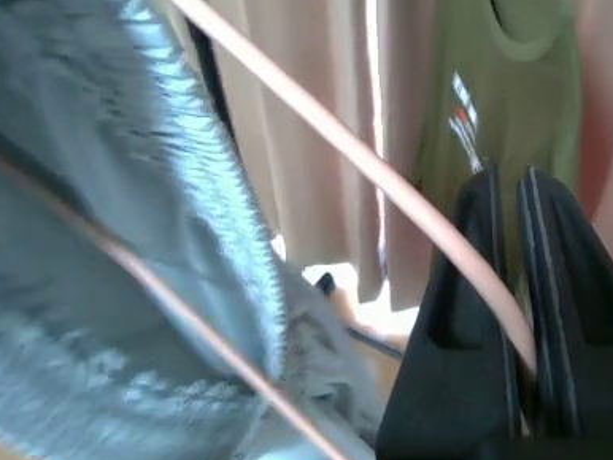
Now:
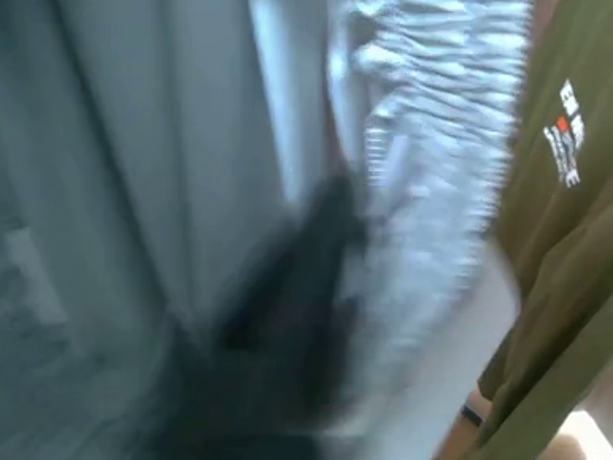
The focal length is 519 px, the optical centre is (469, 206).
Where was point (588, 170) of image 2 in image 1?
[486, 154]
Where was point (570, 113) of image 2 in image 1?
[465, 104]
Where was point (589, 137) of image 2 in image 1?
[480, 124]
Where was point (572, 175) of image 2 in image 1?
[475, 162]
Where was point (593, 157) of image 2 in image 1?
[486, 142]
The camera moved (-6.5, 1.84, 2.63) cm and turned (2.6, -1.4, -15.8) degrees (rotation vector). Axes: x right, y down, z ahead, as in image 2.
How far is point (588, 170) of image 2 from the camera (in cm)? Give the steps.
In image 1: (486, 154)
Lens distortion: small
With the camera's turn undone = (486, 154) rotated by (-2.6, 1.4, 15.8) degrees = (509, 186)
Parallax in x = 509 - 588 = -79 px
Pixels from centre = 509 - 469 = 40 px
Depth = (focal length * move right - pixels from centre * move ahead) / parallax = (519 * (-6.5) - 40 * 2.63) / (-79) = (-3373.5 - 105.2) / (-79) = -3478.7 / (-79) = 44.0 cm
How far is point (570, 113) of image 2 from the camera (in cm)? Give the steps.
In image 1: (465, 104)
Lens distortion: small
With the camera's turn undone = (465, 104) rotated by (-2.6, 1.4, 15.8) degrees = (502, 132)
Parallax in x = 502 - 570 = -68 px
Pixels from centre = 502 - 469 = 33 px
Depth = (focal length * move right - pixels from centre * move ahead) / parallax = (519 * (-6.5) - 33 * 2.63) / (-68) = (-3373.5 - 86.79) / (-68) = -3460.29 / (-68) = 50.9 cm
